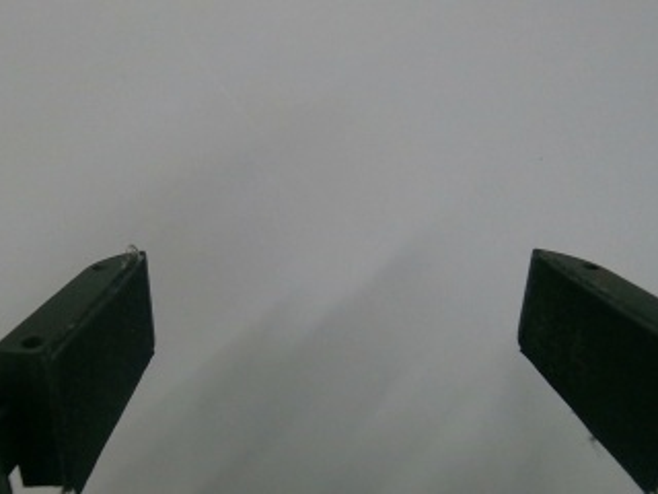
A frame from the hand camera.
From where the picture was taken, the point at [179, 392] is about thirteen centimetres away.
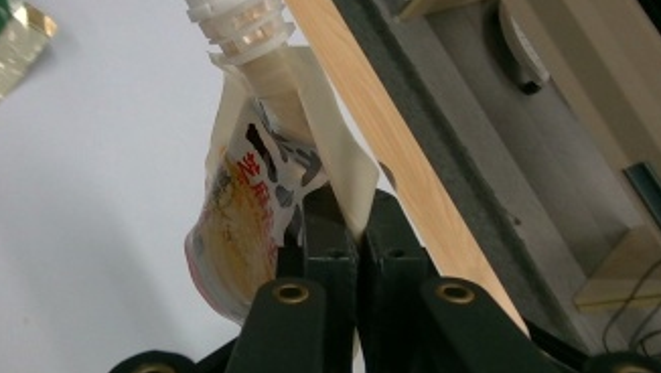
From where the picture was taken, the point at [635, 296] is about one hundred thirty-five centimetres away.
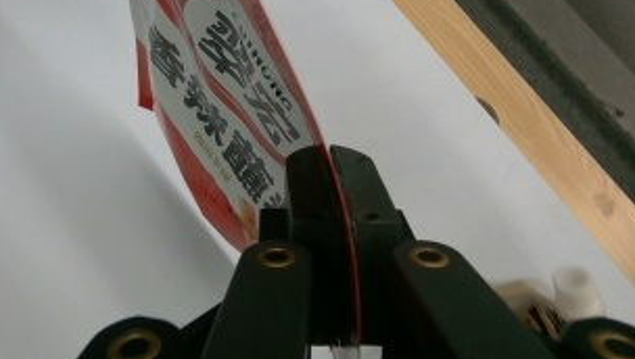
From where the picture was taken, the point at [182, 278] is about thirty-one centimetres away.
